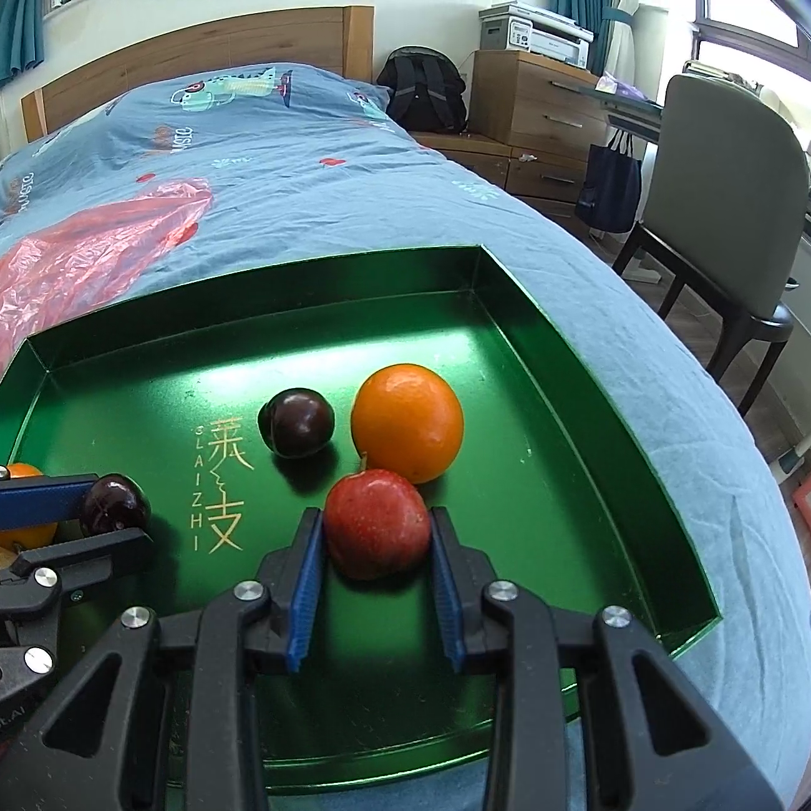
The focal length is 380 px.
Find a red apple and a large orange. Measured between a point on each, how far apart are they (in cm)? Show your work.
Red apple: at (377, 524), depth ≈ 10.2 cm
Large orange: at (408, 422), depth ≈ 11.9 cm
Difference across the image ≈ 2.9 cm
Depth difference = 11.9 - 10.2 = 1.7 cm
Straight-line distance = √(difference across the image² + depth difference²) = √(2.9² + 1.7²) = 3.4 cm
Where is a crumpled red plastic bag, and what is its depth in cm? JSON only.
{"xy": [74, 256], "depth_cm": 28.0}
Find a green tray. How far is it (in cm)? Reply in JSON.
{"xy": [604, 400], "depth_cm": 12.7}
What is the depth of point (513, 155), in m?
1.134
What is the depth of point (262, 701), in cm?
9.0
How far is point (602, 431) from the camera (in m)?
0.130
